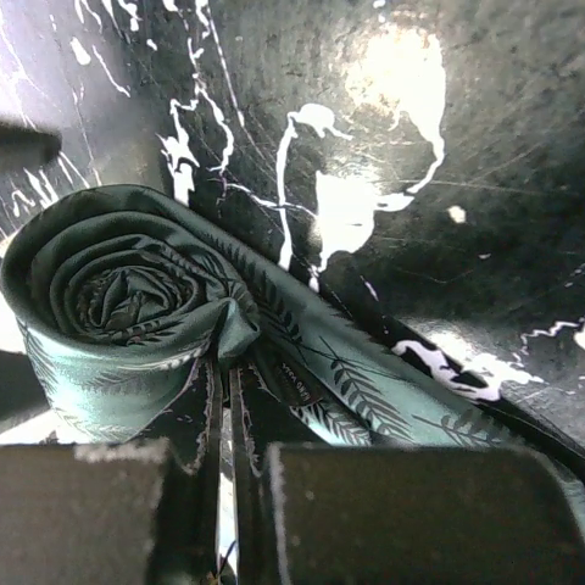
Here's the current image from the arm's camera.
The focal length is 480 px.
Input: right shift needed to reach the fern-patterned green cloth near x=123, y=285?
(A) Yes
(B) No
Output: (B) No
